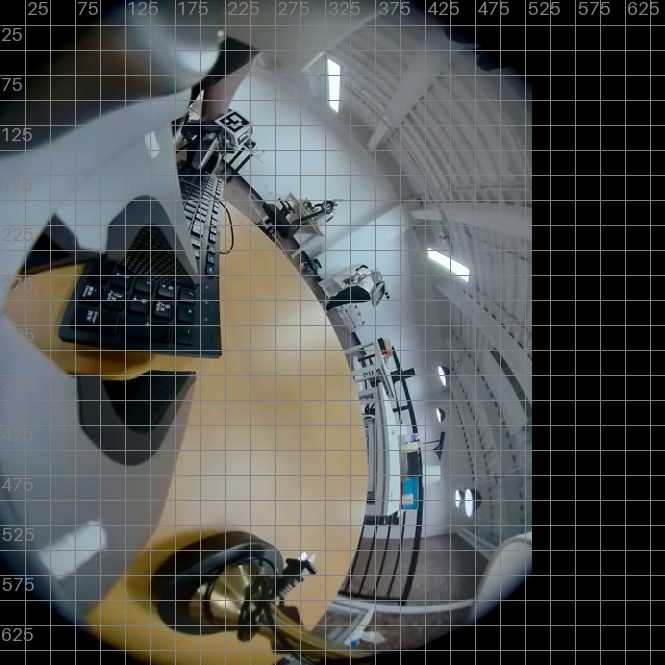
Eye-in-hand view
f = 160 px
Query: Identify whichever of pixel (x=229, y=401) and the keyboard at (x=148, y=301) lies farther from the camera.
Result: pixel (x=229, y=401)
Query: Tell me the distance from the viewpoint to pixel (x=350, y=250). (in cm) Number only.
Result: 321.5
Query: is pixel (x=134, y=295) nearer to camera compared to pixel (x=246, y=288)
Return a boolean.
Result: true
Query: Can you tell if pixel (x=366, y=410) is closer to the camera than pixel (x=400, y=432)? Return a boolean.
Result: false
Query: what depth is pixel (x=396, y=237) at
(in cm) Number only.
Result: 272.9
